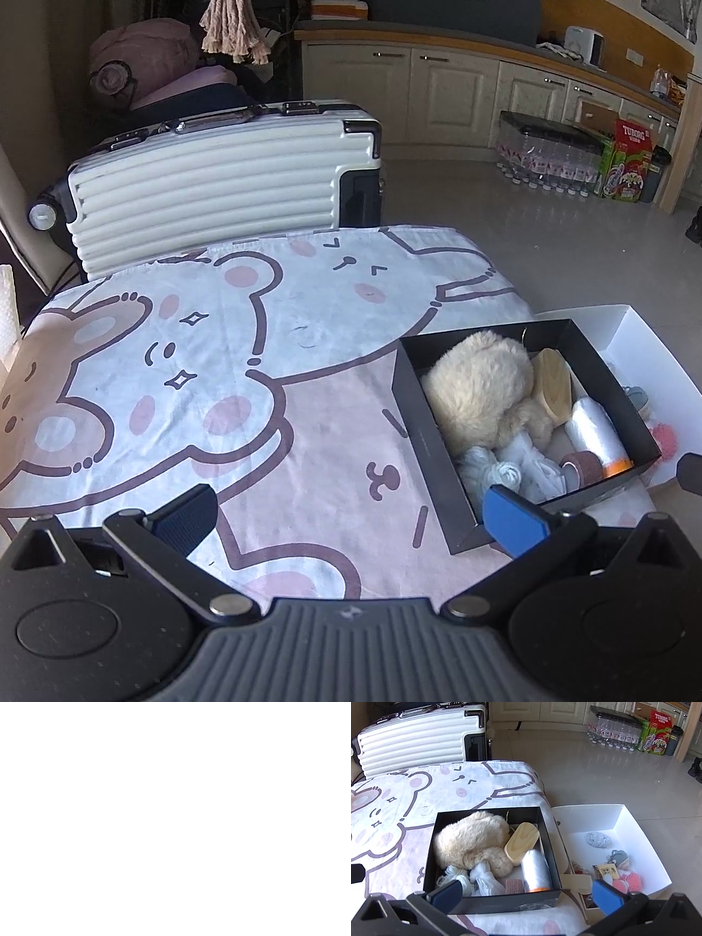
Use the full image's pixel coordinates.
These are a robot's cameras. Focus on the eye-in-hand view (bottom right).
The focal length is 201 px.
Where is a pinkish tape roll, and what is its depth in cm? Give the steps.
Location: (514, 886)
Edges: (504, 886), (524, 885)
Apparent size = √((524 − 504)² + (886 − 885)²) = 20 px
Real size ≈ 3.0 cm
Distance from the camera = focal length × real size / apparent size = 201 × 3.0 / 20 = 30.1 cm
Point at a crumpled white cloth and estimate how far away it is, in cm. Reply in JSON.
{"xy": [484, 876], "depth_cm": 31.2}
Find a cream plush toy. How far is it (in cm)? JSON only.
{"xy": [471, 841], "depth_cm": 31.4}
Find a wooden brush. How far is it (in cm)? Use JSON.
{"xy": [522, 844], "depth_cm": 36.9}
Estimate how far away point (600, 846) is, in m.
0.62
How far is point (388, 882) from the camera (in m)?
0.32
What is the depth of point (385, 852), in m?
0.36
